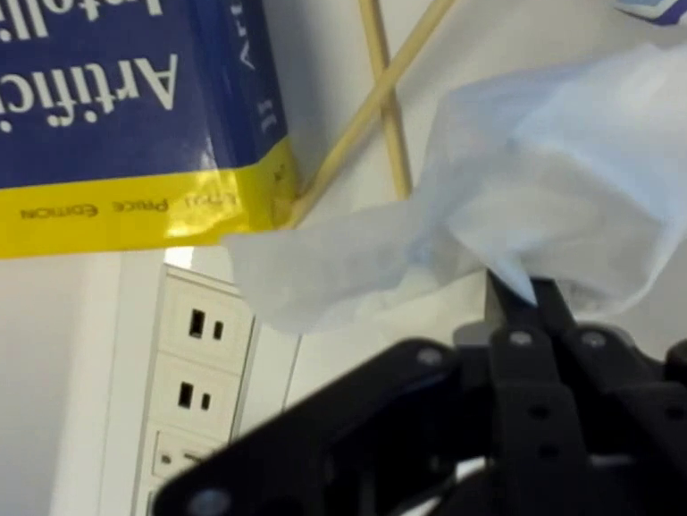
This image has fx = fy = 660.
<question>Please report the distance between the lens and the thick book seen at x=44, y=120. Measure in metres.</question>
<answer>The camera is 0.205 m from the thick book seen at x=44, y=120.</answer>
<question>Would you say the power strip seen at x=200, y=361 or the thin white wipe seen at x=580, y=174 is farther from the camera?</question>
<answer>The power strip is further away.</answer>
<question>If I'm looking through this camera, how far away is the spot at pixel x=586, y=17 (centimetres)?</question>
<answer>Approximately 20.3 cm.</answer>
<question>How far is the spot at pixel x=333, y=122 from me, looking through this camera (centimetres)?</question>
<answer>I'd say 23.9 cm.</answer>
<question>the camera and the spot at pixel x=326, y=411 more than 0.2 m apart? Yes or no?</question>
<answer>No.</answer>
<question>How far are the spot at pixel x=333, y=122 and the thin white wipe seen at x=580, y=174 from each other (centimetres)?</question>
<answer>Roughly 11.3 cm.</answer>
